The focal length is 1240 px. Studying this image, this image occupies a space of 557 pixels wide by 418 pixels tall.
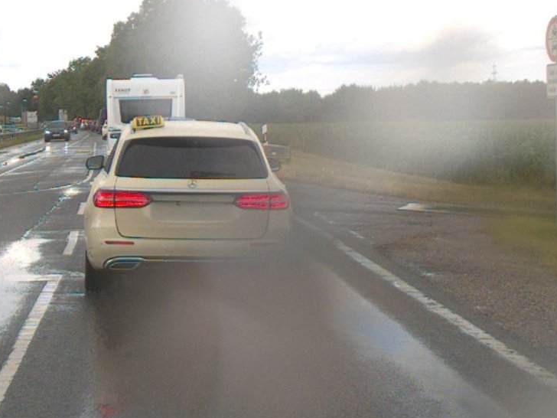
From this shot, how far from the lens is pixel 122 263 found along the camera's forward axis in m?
9.92

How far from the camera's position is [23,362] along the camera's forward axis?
7932 millimetres

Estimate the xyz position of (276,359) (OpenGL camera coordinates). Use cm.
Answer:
(-2, -93, -813)

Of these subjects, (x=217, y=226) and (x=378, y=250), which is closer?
(x=217, y=226)

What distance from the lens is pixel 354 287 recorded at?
469 inches

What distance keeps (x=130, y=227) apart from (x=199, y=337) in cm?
144

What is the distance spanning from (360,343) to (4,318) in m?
2.77

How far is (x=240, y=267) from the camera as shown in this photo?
10.0 m

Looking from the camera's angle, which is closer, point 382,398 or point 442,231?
point 382,398

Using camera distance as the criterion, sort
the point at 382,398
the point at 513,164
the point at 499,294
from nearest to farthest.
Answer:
1. the point at 382,398
2. the point at 499,294
3. the point at 513,164

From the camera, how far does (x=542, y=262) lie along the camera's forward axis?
1456cm

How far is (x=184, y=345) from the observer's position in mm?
9931

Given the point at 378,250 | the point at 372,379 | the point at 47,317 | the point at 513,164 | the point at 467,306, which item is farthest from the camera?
the point at 513,164

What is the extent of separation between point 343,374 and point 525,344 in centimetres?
179

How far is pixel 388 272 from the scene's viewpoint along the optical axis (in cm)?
1280

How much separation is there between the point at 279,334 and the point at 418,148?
3773 centimetres

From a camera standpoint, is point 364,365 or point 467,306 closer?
point 364,365

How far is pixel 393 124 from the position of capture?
195 feet

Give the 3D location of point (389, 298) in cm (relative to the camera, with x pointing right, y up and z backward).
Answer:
(96, -73, -1097)

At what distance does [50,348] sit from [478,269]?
21.5 ft

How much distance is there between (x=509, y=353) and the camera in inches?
338

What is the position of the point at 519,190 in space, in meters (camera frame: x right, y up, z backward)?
(5.89, 0.47, -31.30)

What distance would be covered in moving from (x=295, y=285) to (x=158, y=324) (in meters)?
1.53
